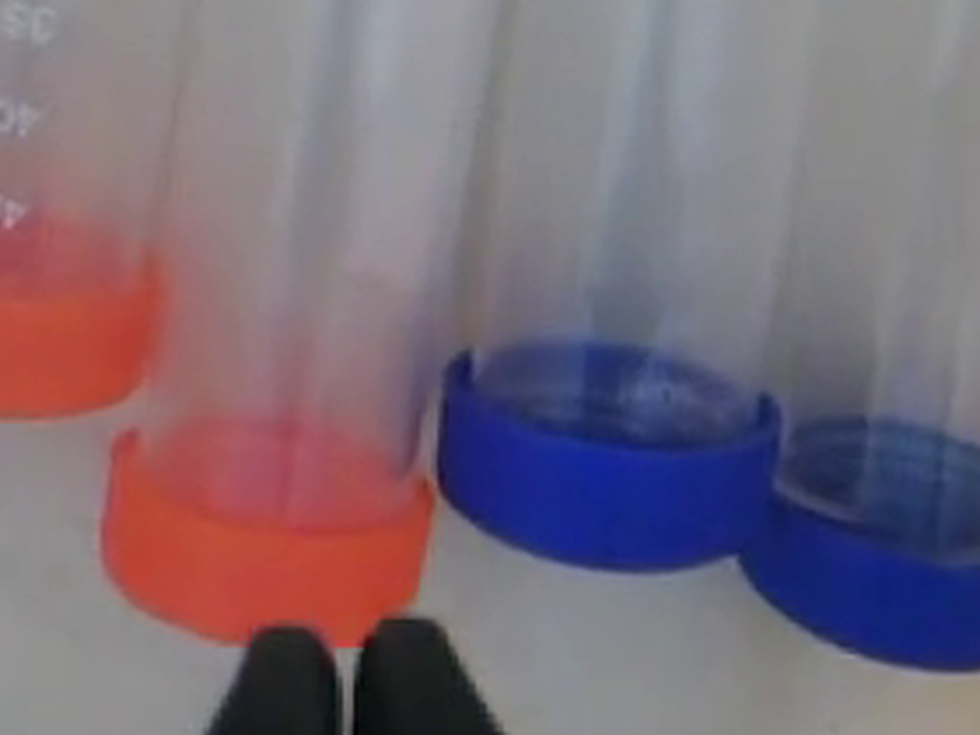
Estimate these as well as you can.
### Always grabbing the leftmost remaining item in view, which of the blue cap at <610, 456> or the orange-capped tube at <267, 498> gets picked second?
the blue cap

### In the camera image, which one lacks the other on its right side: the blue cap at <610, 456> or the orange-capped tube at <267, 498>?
the blue cap

